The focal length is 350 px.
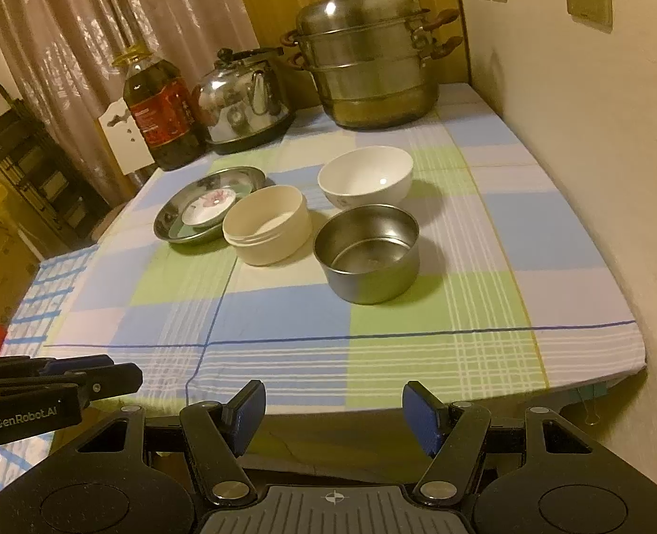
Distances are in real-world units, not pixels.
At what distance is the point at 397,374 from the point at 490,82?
678 mm

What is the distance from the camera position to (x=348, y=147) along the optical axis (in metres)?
0.649

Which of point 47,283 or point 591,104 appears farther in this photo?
point 47,283

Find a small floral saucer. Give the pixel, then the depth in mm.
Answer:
[207,208], 615 mm

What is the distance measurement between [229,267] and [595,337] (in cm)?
44.9

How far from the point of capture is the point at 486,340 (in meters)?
0.295

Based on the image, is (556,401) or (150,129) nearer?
(556,401)

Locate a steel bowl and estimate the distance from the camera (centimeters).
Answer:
[367, 253], 41.6 centimeters

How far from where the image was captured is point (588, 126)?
0.307 metres

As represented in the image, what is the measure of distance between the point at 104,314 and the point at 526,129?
77.2cm

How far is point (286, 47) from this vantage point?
2.398 ft

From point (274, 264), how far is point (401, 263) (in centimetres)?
18.3

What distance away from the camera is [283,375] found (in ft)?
1.078

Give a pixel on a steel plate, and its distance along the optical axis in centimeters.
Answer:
(169, 217), 60.2 centimeters

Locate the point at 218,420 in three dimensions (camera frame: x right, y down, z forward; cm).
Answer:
(-3.0, 4.1, 8.6)

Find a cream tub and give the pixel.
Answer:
[266,231]

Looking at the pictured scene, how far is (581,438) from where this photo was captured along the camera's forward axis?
61 millimetres

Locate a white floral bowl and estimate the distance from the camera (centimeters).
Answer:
(366,177), 48.1 centimeters

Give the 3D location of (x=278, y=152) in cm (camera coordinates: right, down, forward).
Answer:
(-10.4, -24.2, 71.6)

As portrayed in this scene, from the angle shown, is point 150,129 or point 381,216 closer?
point 381,216

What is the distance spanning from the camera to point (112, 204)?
7.366ft

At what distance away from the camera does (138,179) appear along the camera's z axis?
6.525ft
